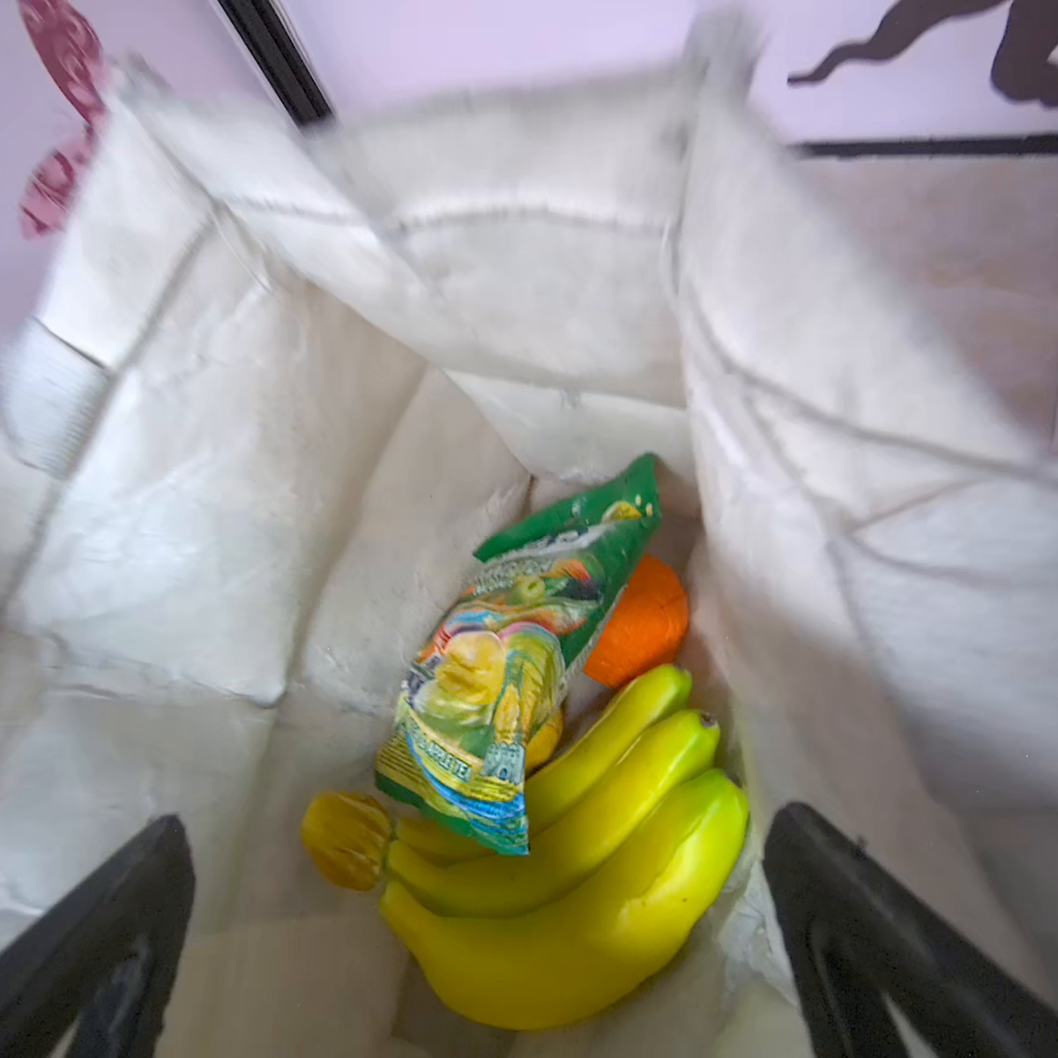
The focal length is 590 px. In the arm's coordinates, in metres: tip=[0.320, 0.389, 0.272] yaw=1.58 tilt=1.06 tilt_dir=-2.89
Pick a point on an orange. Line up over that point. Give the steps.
Orange: pixel (641, 622)
Going straight down, the gripper lands at: (637, 862)
Gap right in the image ≈ 0.011 m
Gap up in the image ≈ 0.095 m
Image right, in the arm's axes = (cos(yaw), sin(yaw)) = (cos(1.58), sin(1.58)) = (-0.009, 1.000)
Image up, in the arm's axes = (-sin(yaw), cos(yaw)) = (-1.000, -0.009)
Move = gap right * image right + gap up * image up = 0.011 * (-0.009, 1.000) + 0.095 * (-1.000, -0.009) = (-0.095, 0.010) m
Target = tip + move = (0.320, 0.389) + (-0.095, 0.010) = (0.225, 0.399) m
Length of the move = sqrt((-0.095)^2 + 0.010^2) = 0.096 m
Lined up already (within 0.02 m)? 0.096 >= 0.02, so no
